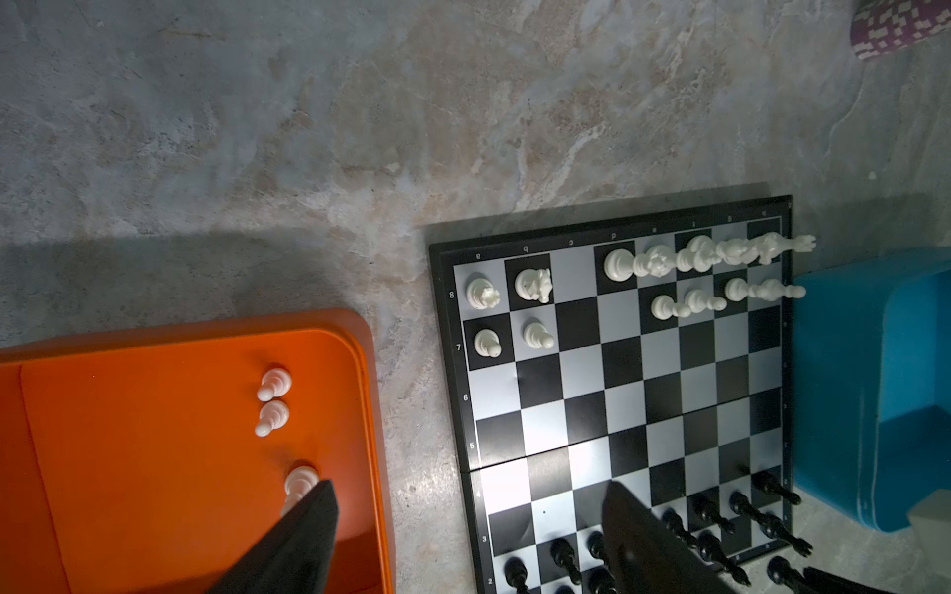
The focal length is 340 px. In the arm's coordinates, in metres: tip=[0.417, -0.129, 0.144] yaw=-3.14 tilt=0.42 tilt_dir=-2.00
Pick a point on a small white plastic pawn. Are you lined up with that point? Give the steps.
Small white plastic pawn: at (275, 382)
Going straight down, the gripper lands at: (428, 366)
Offset right in the image ≈ -0.090 m
Offset up in the image ≈ -0.001 m
Image right, in the arm's axes = (cos(yaw), sin(yaw)) = (cos(-3.14), sin(-3.14)) = (-1.000, -0.002)
Image up, in the arm's axes = (-sin(yaw), cos(yaw)) = (0.002, -1.000)
Move = offset right · image right + offset up · image up = -0.090 · (-1.000, -0.002) + (-0.001) · (0.002, -1.000) = (0.090, 0.001) m
Target = tip + move = (0.417, -0.129) + (0.090, 0.001) = (0.507, -0.128) m
Length of the move = √(0.090² + 0.001²) = 0.090 m
Lined up (within 0.02 m)? 0.090 ≥ 0.02, so no
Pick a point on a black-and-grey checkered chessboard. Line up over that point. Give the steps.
Black-and-grey checkered chessboard: at (652, 405)
Going straight down, the gripper lands at: (428, 366)
Offset right in the image ≈ 0.163 m
Offset up in the image ≈ -0.032 m
Image right, in the arm's axes = (cos(yaw), sin(yaw)) = (cos(-3.14), sin(-3.14)) = (-1.000, -0.002)
Image up, in the arm's axes = (-sin(yaw), cos(yaw)) = (0.002, -1.000)
Move = offset right · image right + offset up · image up = 0.163 · (-1.000, -0.002) + (-0.032) · (0.002, -1.000) = (-0.163, 0.032) m
Target = tip + move = (0.417, -0.129) + (-0.163, 0.032) = (0.254, -0.097) m
Length of the move = √((-0.163)² + 0.032²) = 0.166 m
Lined up before moving (within 0.02 m)? 0.166 ≥ 0.02, so no
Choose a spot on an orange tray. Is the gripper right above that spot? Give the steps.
Orange tray: at (143, 479)
Going straight down, the gripper lands at: (428, 366)
Offset right in the image ≈ -0.168 m
Offset up in the image ≈ -0.054 m
Image right, in the arm's axes = (cos(yaw), sin(yaw)) = (cos(-3.14), sin(-3.14)) = (-1.000, -0.002)
Image up, in the arm's axes = (-sin(yaw), cos(yaw)) = (0.002, -1.000)
Move = offset right · image right + offset up · image up = -0.168 · (-1.000, -0.002) + (-0.054) · (0.002, -1.000) = (0.168, 0.054) m
Target = tip + move = (0.417, -0.129) + (0.168, 0.054) = (0.585, -0.075) m
Length of the move = √(0.168² + 0.054²) = 0.176 m
Lined up (within 0.02 m)? 0.176 ≥ 0.02, so no
